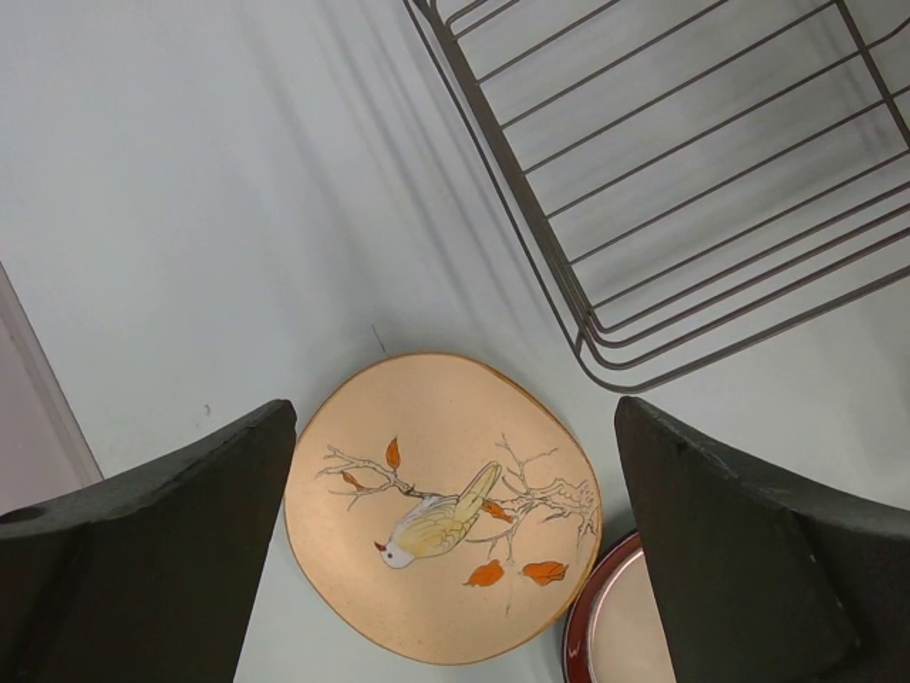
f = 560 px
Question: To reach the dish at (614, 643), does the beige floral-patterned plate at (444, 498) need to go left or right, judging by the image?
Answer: right

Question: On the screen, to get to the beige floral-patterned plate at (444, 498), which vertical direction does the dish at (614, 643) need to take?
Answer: up

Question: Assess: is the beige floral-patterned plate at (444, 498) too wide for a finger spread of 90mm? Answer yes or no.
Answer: yes

